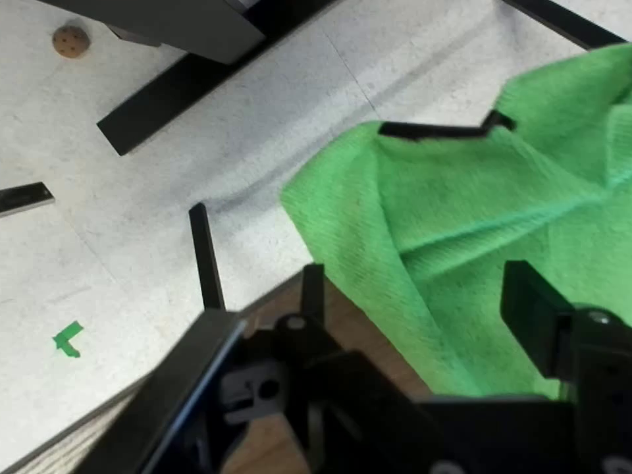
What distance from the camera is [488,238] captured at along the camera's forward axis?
0.539 ft

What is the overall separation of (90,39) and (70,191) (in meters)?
0.271

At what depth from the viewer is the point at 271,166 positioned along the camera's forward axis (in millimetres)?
866

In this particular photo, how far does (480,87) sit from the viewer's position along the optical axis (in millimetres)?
782

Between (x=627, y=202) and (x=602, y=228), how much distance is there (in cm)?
1.2

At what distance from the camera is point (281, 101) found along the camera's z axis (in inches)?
32.82

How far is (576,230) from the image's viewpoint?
16.4 centimetres

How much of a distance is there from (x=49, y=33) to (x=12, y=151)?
221 mm

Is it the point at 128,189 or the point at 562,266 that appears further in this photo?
the point at 128,189

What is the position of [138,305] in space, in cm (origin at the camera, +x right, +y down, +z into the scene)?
(-34.6, 13.5, 96.1)

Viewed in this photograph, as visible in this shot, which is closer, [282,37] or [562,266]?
[562,266]

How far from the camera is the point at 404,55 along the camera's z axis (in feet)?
2.580

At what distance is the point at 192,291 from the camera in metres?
0.944

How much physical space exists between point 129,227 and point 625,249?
2.905 feet

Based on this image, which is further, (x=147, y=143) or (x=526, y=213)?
(x=147, y=143)

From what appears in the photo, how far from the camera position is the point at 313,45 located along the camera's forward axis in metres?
0.802

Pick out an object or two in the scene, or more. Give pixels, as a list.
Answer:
- dark strip [430,130]

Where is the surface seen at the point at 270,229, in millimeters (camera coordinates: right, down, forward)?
(-83, -14, 897)
